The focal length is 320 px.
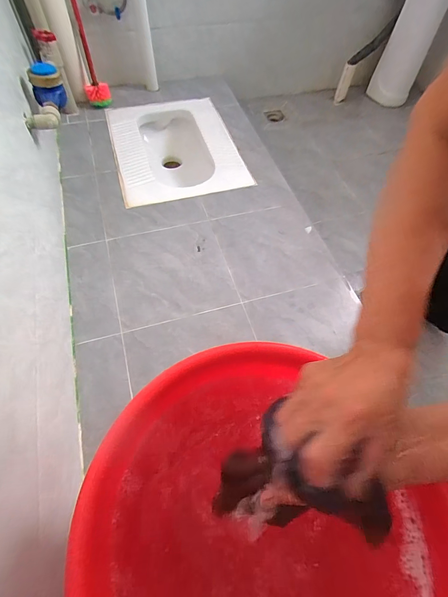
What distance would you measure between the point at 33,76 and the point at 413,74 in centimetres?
189.6

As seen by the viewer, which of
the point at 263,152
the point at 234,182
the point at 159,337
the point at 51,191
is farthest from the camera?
the point at 263,152

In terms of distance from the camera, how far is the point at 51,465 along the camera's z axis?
0.494m

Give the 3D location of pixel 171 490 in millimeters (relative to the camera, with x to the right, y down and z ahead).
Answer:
(-58, 212, 347)

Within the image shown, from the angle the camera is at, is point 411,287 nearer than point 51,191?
Yes

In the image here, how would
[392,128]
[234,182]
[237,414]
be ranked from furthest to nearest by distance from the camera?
[392,128]
[234,182]
[237,414]

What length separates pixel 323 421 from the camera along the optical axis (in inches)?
9.89

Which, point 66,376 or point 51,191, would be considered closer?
point 66,376

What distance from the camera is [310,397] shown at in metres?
0.270

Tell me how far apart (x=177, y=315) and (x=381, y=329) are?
57.3 centimetres

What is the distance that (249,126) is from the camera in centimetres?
133.7

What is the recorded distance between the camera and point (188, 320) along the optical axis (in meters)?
0.782

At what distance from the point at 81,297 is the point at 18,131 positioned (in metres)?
0.443

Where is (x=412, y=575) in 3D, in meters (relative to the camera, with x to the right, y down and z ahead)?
(0.189, 0.278, 0.316)

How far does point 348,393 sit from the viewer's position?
10.09 inches

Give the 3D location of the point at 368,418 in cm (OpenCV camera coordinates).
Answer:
(11.2, 9.3, 24.5)

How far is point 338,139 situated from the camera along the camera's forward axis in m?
1.467

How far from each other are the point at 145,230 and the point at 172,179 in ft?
1.756

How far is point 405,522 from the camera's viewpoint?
339 millimetres

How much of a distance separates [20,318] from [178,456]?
356 millimetres

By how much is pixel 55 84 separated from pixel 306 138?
1.035 m

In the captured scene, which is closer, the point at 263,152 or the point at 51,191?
the point at 51,191

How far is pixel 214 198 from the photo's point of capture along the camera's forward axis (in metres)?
1.042
